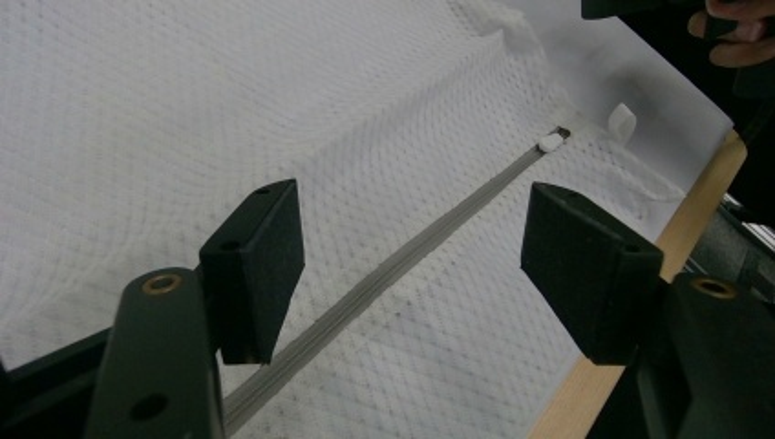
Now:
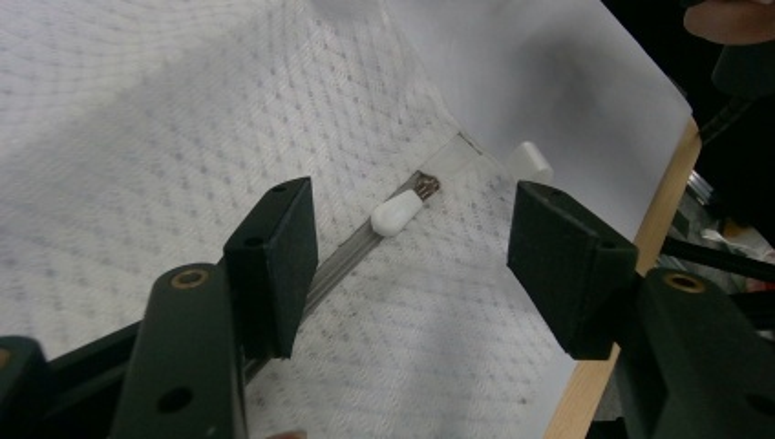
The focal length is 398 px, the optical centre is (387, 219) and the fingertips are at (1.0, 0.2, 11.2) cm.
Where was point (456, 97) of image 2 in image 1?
[574, 96]
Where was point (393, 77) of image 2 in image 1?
[545, 80]
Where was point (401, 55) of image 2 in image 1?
[549, 70]
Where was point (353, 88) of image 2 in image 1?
[523, 85]
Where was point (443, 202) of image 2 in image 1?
[573, 142]
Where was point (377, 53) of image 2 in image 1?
[537, 68]
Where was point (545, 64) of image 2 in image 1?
[623, 90]
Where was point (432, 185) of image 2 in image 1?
[566, 134]
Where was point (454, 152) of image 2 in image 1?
[576, 120]
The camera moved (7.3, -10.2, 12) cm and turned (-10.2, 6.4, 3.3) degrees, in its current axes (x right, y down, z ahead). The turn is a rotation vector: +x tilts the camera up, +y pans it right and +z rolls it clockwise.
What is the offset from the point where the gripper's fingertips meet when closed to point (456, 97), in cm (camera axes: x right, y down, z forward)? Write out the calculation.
Same point in image 1: (574, 96)
Lens distortion: small
Without the rotation = (574, 96) rotated by (10.2, -6.4, -3.3) degrees = (524, 11)
Shift in y = 11 − 97 = -86 px
Pixels from centre = 11 − 219 = -208 px
Depth = (focal length × move down − pixels from centre × move ahead) / shift = (398 × (-10.2) − (-208) × 12) / (-86) = (-4059.6 − (-2496)) / (-86) = -1563.6 / (-86) = 18.2 cm
Right of the camera = (x − centre x) × depth / focal length = (456 − 387) × 18.2 / 398 = 3.2 cm
Down from the camera = (y − centre y) × depth / focal length = (97 − 219) × 18.2 / 398 = -5.6 cm
Offset = (right, down, depth) − fingertips = (3.2, -5.6, 18.2) − (1.0, 0.2, 11.2) = (2.2, -5.8, 7.0) cm
If I closed now, would that point be between the fingertips? no
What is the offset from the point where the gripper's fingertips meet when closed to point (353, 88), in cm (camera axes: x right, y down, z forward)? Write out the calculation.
Same point in image 1: (523, 85)
Lens distortion: small
Without the rotation = (523, 85) rotated by (10.2, -6.4, -3.3) degrees = (473, -1)
Shift in x = 473 − 353 = 120 px
Pixels from centre = 473 − 387 = 86 px
Depth = (focal length × move right − pixels from centre × move ahead) / shift = (398 × 7.3 − 86 × 12) / 120 = (2905.4 − 1032) / 120 = 1873.4 / 120 = 15.6 cm
Right of the camera = (x − centre x) × depth / focal length = (353 − 387) × 15.6 / 398 = -1.3 cm
Down from the camera = (y − centre y) × depth / focal length = (88 − 219) × 15.6 / 398 = -5.1 cm
Offset = (right, down, depth) − fingertips = (-1.3, -5.1, 15.6) − (1.0, 0.2, 11.2) = (-2.3, -5.3, 4.4) cm
If I closed now, would that point be between the fingertips? no
